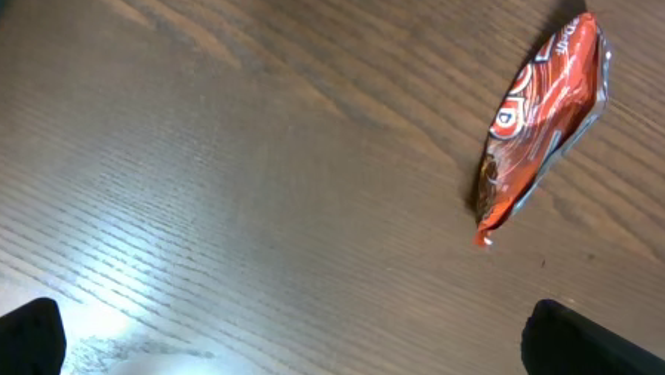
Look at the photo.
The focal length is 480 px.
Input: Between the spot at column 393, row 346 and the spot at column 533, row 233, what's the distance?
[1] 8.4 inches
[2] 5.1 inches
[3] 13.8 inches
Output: [2]
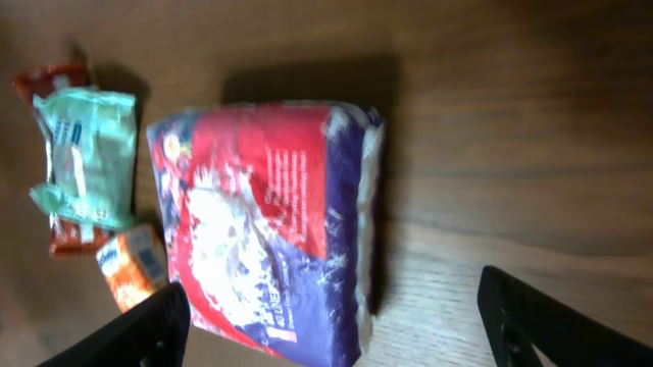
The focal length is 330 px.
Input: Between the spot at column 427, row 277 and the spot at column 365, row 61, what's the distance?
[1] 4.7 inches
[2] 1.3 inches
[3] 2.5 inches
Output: [1]
